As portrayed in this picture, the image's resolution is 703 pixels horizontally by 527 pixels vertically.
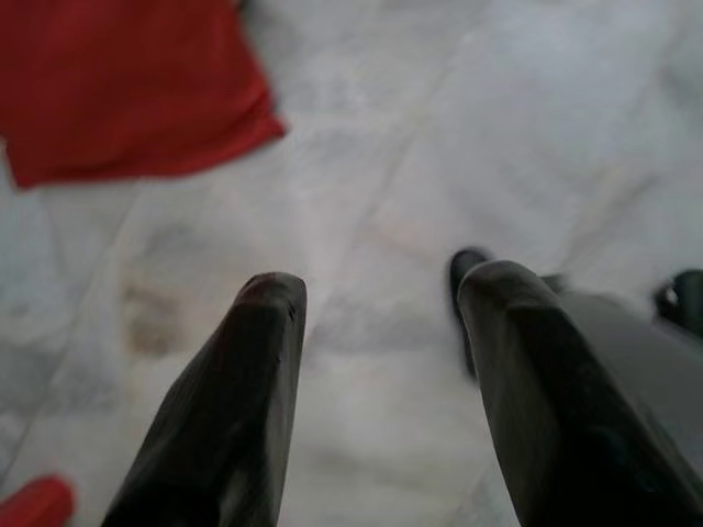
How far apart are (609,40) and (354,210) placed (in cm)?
40.9

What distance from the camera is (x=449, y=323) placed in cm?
64.4

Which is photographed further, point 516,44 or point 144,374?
point 144,374

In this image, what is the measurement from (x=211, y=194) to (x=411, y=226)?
0.951ft

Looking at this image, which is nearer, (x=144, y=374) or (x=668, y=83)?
(x=668, y=83)

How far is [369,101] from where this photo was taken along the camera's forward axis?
2.027ft

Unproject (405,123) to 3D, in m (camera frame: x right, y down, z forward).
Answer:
(0.072, -0.192, 0.617)

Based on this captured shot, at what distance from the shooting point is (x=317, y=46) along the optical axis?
2.019 feet

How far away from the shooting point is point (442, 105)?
0.611 meters

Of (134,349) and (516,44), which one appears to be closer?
(516,44)

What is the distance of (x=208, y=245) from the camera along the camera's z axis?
0.649 metres

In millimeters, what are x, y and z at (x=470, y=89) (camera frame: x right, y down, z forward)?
(159, -236, 606)

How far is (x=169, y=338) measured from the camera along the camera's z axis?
0.665 meters

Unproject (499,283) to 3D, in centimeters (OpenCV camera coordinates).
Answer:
(2.8, 0.4, 8.5)

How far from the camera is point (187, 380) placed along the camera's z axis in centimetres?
6.2

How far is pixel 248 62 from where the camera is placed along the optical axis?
0.564m

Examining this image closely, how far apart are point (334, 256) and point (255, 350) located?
1.891 ft

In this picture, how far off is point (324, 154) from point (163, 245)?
10.65 inches

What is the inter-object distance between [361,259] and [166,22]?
14.38 inches

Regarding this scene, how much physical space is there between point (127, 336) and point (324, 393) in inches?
12.10

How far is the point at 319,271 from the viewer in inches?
25.34
